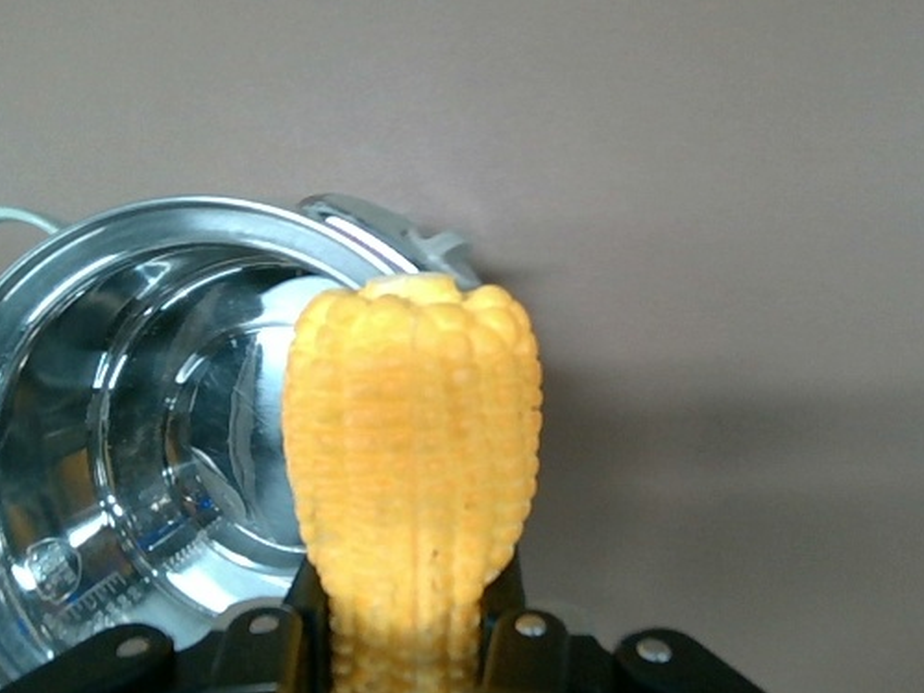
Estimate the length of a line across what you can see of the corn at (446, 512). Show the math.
Actual span ≈ 4.1 cm
Endpoints: (296, 512), (529, 512)
Span in pixels = 529 − 296 = 233 px
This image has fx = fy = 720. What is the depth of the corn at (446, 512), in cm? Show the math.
Distance = focal length × actual span / span in pixels = 720 × 4.1 / 233 = 12.7 cm
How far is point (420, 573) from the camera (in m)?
0.122
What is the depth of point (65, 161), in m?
0.416
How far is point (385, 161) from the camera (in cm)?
39.6
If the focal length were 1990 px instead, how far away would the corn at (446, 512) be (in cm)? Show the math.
Distance = focal length × actual span / span in pixels = 1990 × 4.1 / 233 = 35.0 cm
